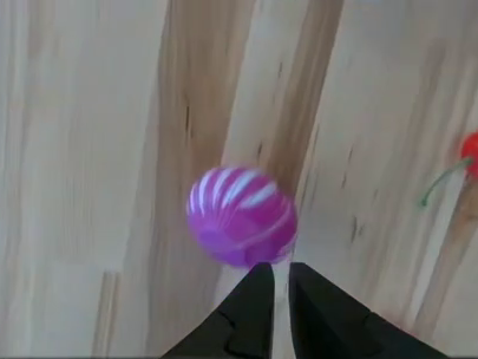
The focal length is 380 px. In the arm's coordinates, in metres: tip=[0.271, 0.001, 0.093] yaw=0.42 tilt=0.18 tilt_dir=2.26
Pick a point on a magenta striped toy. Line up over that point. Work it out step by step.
Magenta striped toy: at (240, 210)
Going straight down, the gripper lands at: (281, 228)
Offset right in the picture ~ -0.019 m
Offset up in the picture ~ 0.009 m
Picture right, in the arm's axes = (cos(yaw), sin(yaw)) = (cos(0.42), sin(0.42)) = (0.913, 0.408)
Picture up, in the arm's axes = (-sin(yaw), cos(yaw)) = (-0.408, 0.913)
Move = offset right * picture right + offset up * picture up = -0.019 * (0.913, 0.408) + 0.009 * (-0.408, 0.913) = (-0.021, 0.000) m
Target = tip + move = (0.271, 0.001) + (-0.021, 0.000) = (0.250, 0.001) m
Distance to move = sqrt((-0.021)**2 + 0.000**2) = 0.021 m
Lined up to begin with (within 0.02 m)? 0.021 >= 0.02, so no
